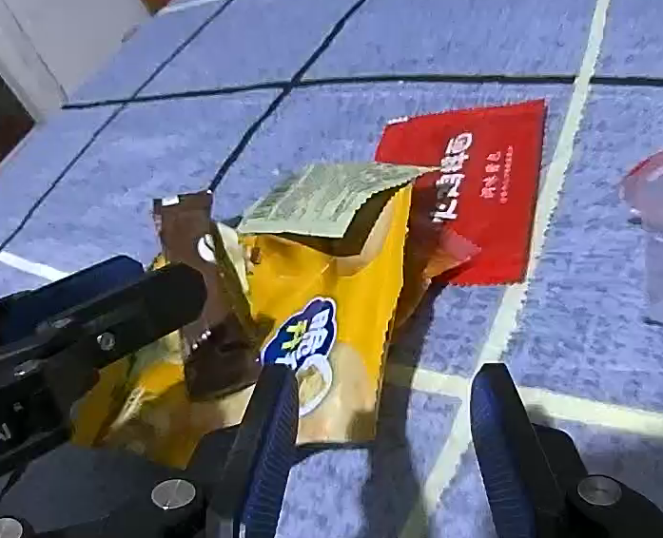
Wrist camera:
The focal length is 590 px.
Weighing pixel (317, 148) against pixel (208, 416) for camera distance, the nearer is pixel (208, 416).
The distance from the camera to pixel (463, 290) is 191 mm.
Between pixel (576, 308) and pixel (156, 495), the one closer to the camera is pixel (156, 495).
Along the camera's viewing axis, pixel (353, 431) is 157 mm out.
